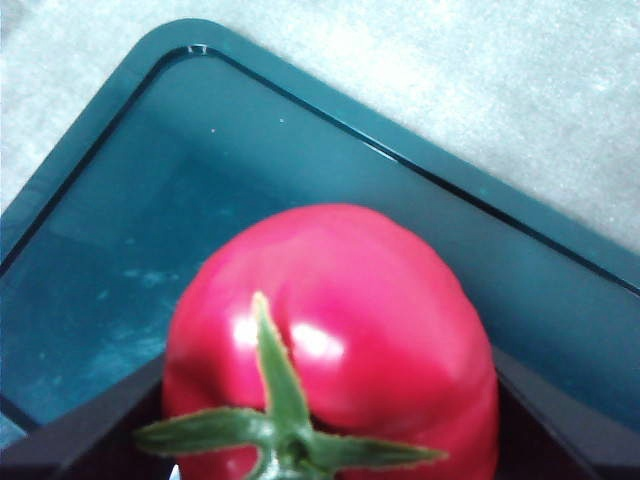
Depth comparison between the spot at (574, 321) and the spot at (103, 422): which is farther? spot at (574, 321)
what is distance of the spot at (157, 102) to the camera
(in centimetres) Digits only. 16.6
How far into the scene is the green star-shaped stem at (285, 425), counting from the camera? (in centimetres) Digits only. 7.6
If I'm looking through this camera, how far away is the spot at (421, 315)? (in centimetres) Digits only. 8.0
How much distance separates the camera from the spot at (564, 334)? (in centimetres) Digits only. 14.1
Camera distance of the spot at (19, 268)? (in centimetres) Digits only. 15.6
